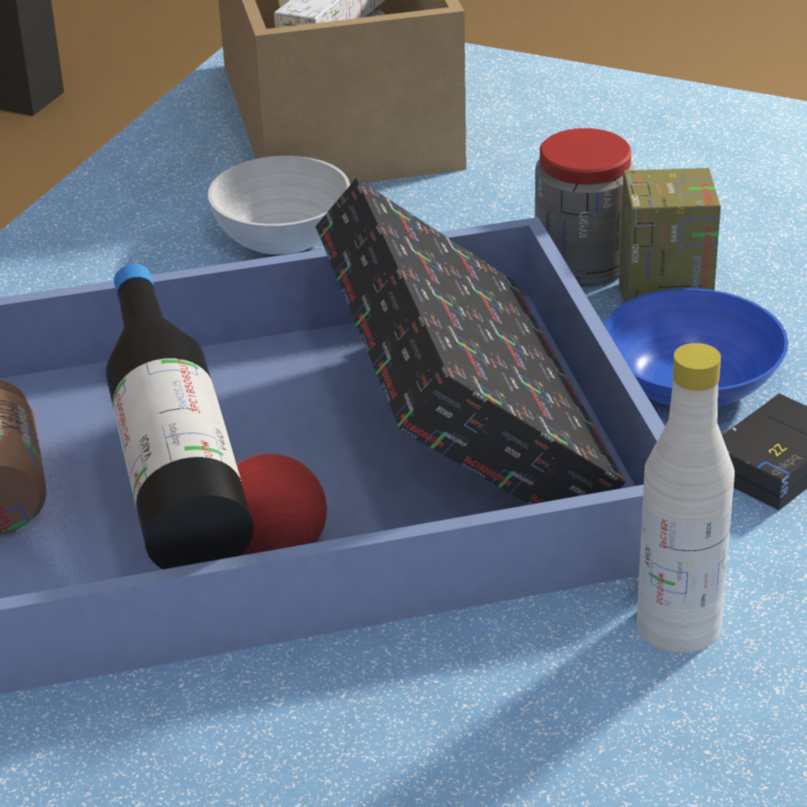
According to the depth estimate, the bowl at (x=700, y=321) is 1.7m from the camera.
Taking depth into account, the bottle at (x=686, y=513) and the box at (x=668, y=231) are 0.4m apart.
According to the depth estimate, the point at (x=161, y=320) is 1.5m from the camera.
